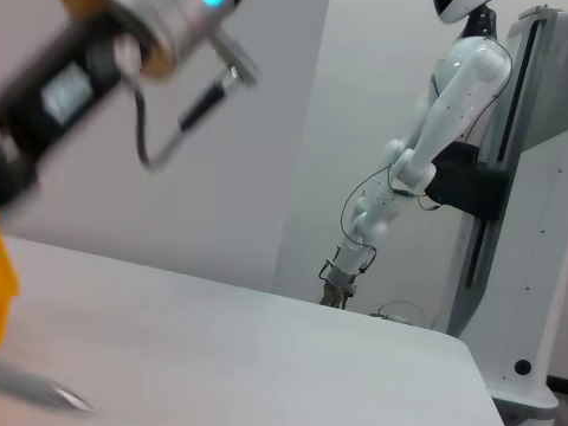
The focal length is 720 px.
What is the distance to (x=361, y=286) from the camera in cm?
270.1

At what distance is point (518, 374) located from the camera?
2010 mm

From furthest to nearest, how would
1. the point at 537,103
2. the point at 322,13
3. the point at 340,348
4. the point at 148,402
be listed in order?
1. the point at 537,103
2. the point at 322,13
3. the point at 340,348
4. the point at 148,402

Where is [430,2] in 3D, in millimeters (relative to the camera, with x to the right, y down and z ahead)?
(528, -761, 2613)

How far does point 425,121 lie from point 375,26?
833mm

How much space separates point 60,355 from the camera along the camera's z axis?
50.7cm

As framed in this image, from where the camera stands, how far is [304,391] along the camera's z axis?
53.2 cm

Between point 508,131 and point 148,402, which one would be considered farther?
point 508,131

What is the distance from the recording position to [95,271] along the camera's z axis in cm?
69.9

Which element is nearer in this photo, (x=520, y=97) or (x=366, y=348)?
(x=366, y=348)

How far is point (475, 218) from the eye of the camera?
2.02 metres

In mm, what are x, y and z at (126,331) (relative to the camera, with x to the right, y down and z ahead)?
(-124, 94, 571)

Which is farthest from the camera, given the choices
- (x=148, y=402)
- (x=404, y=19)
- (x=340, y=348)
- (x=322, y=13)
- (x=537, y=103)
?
(x=404, y=19)

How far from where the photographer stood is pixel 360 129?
270.6cm

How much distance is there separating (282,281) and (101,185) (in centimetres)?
207.1

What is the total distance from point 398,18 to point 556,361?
5.113 feet

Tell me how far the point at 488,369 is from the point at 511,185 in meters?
0.52

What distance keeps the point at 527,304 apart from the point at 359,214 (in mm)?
513

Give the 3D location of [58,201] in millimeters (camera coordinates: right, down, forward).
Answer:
(-246, -12, 789)

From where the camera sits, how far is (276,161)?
2.568 ft

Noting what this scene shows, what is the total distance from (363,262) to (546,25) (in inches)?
30.88

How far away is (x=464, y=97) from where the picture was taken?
180.4cm

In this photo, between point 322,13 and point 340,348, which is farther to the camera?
point 322,13
